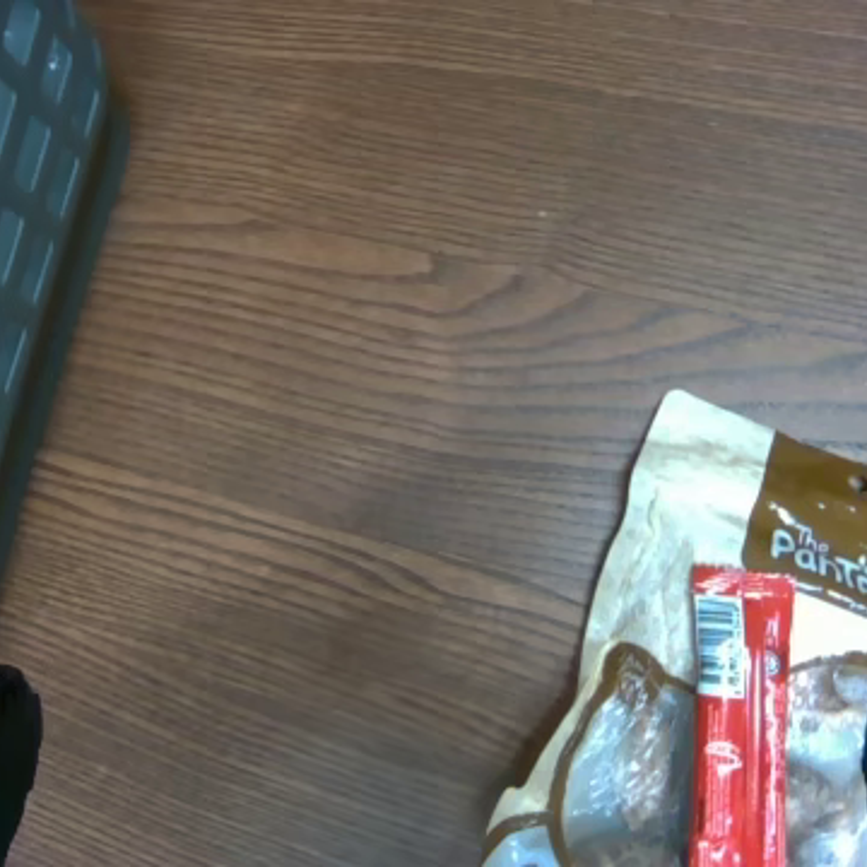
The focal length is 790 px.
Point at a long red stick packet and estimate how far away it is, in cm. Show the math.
Location: (740, 598)
Edges: (698, 716), (785, 717)
Apparent size = √((785 − 698)² + (717 − 716)²) = 87 px
Real size ≈ 2.8 cm
Distance = focal length × real size ÷ apparent size = 790 × 2.8 ÷ 87 = 25.4 cm
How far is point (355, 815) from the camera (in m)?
0.299
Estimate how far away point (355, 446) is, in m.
0.326
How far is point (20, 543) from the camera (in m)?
0.339
